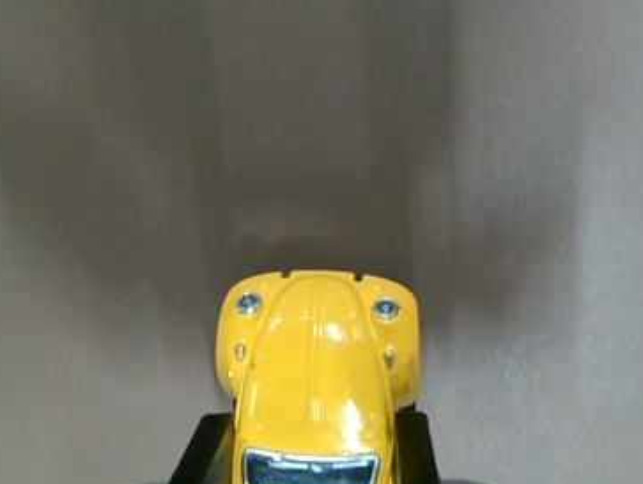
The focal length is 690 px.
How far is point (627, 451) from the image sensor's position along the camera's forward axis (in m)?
0.166

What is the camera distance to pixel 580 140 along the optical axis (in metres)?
0.148

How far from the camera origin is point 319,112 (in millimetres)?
155

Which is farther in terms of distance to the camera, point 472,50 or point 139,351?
point 139,351

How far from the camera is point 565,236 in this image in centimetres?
15.4

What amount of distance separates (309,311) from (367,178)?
1.33 inches

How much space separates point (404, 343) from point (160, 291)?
2.42 inches

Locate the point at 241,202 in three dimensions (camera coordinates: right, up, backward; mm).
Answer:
(-19, 9, -163)

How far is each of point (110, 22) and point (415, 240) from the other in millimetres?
86

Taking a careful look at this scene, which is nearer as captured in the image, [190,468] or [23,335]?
[190,468]

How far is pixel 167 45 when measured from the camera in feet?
0.509

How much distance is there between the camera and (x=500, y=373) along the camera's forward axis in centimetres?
16.5

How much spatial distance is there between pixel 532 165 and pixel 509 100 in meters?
0.016

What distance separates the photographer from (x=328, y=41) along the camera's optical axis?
150mm

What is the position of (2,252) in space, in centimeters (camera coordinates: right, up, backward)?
(-7.9, -0.2, -17.5)

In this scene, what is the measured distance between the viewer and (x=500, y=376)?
0.165 meters

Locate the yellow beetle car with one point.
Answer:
(312, 449)

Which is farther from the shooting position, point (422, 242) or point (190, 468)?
point (422, 242)
